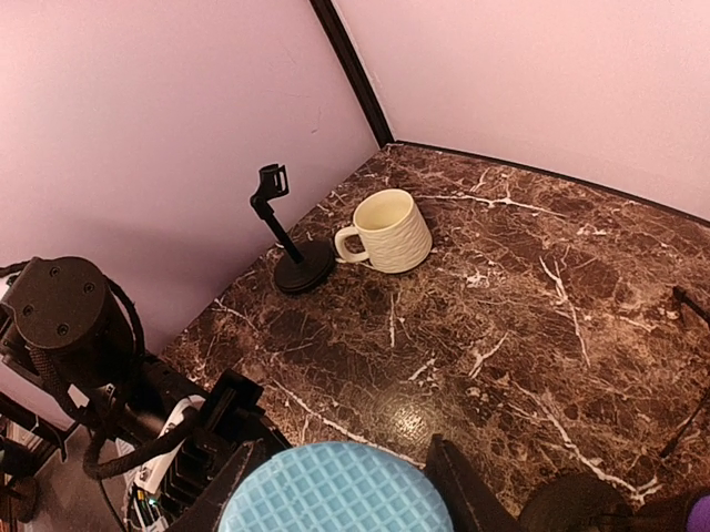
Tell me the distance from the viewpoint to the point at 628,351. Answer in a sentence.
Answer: The distance from the camera to the point at 628,351 is 33cm.
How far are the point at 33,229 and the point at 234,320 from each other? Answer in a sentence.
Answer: The point at 33,229 and the point at 234,320 sit about 40cm from each other.
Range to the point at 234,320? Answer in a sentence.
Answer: From where the picture was taken, the point at 234,320 is about 64cm away.
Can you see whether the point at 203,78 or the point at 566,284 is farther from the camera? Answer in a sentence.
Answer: Between the point at 203,78 and the point at 566,284, the object deeper in the scene is the point at 203,78.
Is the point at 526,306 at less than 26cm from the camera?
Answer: Nope
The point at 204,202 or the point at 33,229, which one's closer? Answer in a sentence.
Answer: Between the point at 33,229 and the point at 204,202, the one closer to the camera is the point at 33,229.
